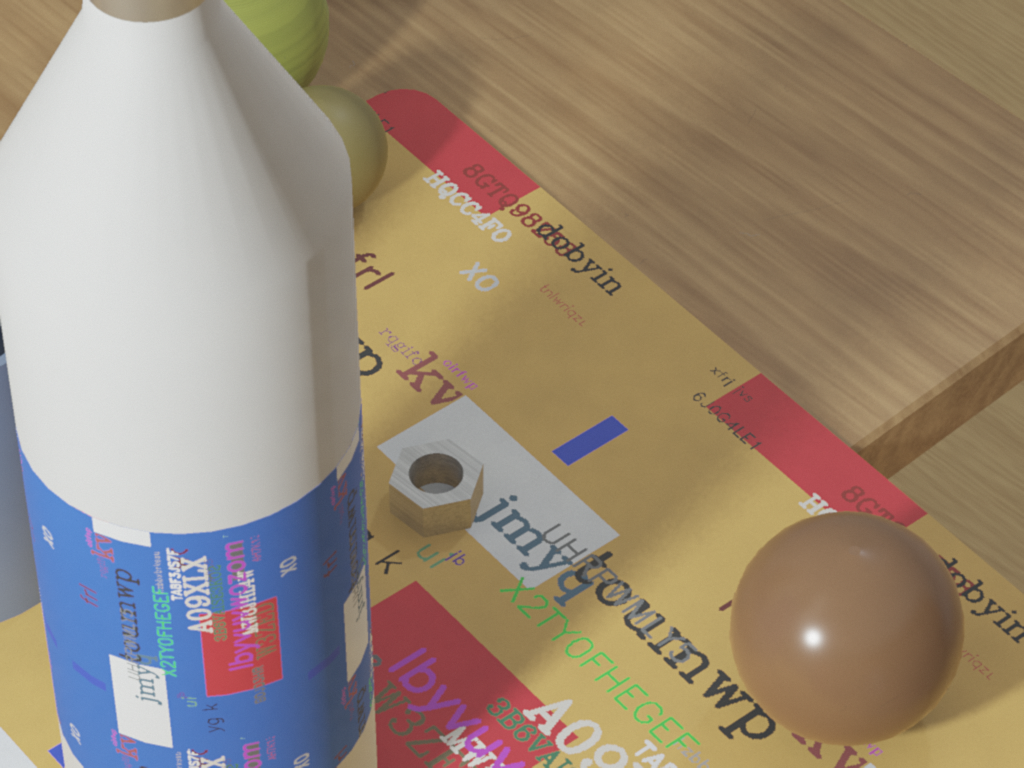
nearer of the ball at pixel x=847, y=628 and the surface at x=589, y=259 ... the ball at pixel x=847, y=628
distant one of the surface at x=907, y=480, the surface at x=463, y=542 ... the surface at x=907, y=480
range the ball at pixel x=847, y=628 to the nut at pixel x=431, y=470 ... 17 centimetres
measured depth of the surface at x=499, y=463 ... 112 centimetres
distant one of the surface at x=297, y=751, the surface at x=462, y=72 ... the surface at x=462, y=72
